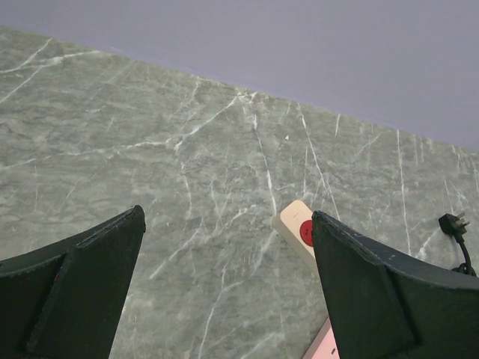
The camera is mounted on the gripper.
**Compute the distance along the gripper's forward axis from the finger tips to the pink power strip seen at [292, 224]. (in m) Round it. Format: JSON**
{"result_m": 0.12}

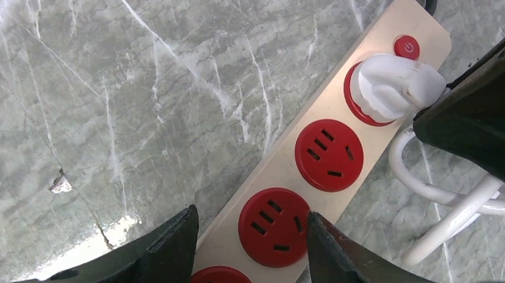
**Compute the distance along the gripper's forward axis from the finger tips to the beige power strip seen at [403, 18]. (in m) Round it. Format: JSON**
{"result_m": 0.11}

